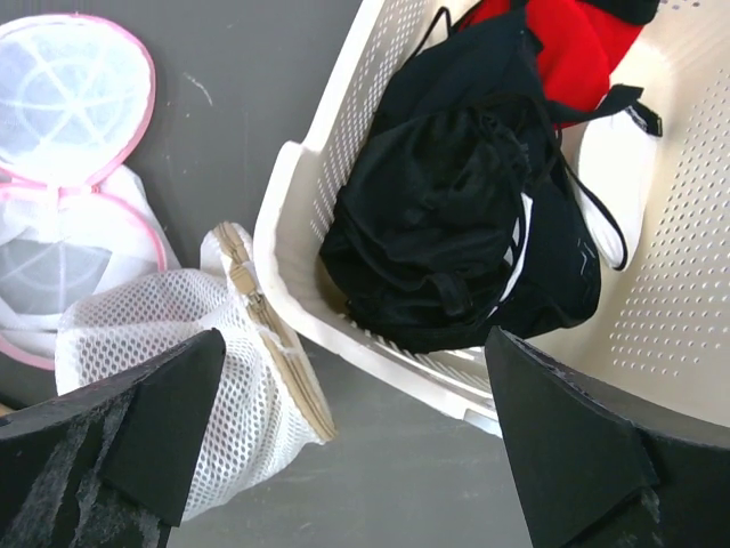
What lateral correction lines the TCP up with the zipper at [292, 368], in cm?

3.5 cm left, approximately.

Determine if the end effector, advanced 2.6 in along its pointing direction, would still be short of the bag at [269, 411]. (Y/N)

N

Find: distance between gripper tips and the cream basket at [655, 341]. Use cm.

The cream basket at [655, 341] is 25.2 cm away.

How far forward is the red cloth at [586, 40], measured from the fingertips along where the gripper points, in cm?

About 27.5 cm, forward only.

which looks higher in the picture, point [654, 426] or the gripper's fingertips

In the picture, the gripper's fingertips appear higher than point [654, 426].

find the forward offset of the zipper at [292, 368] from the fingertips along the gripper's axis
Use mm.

Approx. 38 mm.

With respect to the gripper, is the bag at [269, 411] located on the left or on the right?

Left, I think.

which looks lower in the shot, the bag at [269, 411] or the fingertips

In the shot, the bag at [269, 411] appears lower than the fingertips.

